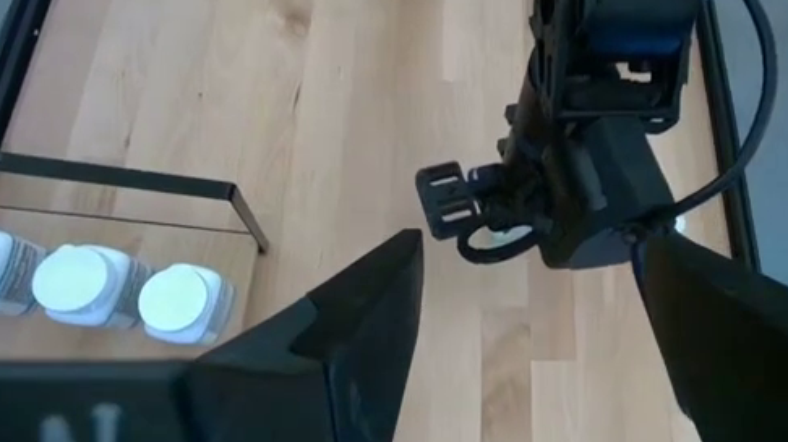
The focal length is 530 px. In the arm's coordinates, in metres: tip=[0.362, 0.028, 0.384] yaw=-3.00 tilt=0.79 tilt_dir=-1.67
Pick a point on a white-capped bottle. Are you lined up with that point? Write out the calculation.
White-capped bottle: pixel (0, 258)
Spot straight below the gripper: (382, 364)
Error right in the picture ≈ -0.250 m
Error up in the picture ≈ 0.054 m
Picture right, in the arm's axes = (cos(yaw), sin(yaw)) = (cos(-3.00), sin(-3.00)) = (-0.990, -0.141)
Picture up, in the arm's axes = (-sin(yaw), cos(yaw)) = (0.141, -0.990)
Move = error right * picture right + error up * picture up = -0.250 * (-0.990, -0.141) + 0.054 * (0.141, -0.990) = (0.255, -0.018) m
Goal = tip + move = (0.362, 0.028) + (0.255, -0.018) = (0.617, 0.010) m
Length of the move = sqrt(0.255^2 + (-0.018)^2) = 0.256 m
Lined up (within 0.02 m)? 0.256 >= 0.02, so no
